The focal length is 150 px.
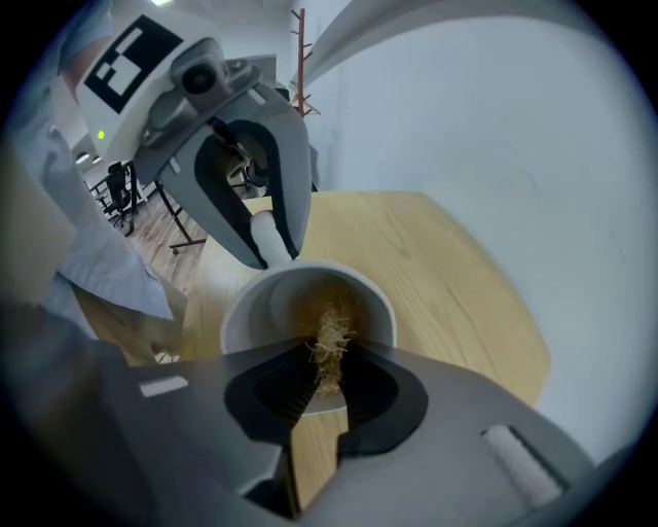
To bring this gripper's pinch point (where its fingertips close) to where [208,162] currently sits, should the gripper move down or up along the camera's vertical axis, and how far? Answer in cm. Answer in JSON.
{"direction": "up", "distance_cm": 11.4}

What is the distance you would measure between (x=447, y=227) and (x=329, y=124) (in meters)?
1.250

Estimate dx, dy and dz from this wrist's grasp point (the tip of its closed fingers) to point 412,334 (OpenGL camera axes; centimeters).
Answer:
(11.2, -4.2, -6.9)

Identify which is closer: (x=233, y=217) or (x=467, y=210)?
(x=233, y=217)

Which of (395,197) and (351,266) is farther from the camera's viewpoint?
(395,197)

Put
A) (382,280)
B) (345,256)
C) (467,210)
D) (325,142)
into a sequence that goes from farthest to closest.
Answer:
(325,142) > (467,210) > (345,256) > (382,280)

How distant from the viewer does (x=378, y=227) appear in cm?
31.0

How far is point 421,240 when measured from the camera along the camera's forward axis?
0.295 metres

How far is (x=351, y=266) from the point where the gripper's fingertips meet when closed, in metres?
0.148

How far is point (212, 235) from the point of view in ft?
0.269

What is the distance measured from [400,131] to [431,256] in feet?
1.716

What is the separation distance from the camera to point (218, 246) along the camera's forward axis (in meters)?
0.241

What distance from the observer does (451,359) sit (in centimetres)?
15.2

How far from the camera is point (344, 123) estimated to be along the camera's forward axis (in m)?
0.801

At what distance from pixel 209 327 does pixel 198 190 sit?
16.7cm

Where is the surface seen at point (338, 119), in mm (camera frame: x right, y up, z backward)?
(52, 974, -853)

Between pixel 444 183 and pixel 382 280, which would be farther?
pixel 444 183

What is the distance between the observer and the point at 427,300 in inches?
8.19

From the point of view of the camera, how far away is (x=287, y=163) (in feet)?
0.252

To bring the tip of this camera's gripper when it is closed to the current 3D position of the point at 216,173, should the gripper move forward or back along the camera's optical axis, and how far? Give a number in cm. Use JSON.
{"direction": "back", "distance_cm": 2.8}

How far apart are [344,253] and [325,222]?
0.090m

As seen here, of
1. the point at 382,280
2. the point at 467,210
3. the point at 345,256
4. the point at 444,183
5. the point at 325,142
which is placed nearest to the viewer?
the point at 382,280

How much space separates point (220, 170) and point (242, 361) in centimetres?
11.6

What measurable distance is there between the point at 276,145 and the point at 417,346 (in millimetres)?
241

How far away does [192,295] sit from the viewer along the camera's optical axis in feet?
0.582

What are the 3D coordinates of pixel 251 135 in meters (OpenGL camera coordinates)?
(-0.048, 0.075, -0.071)

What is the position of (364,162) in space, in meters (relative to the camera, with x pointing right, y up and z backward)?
(0.180, 0.535, -0.749)
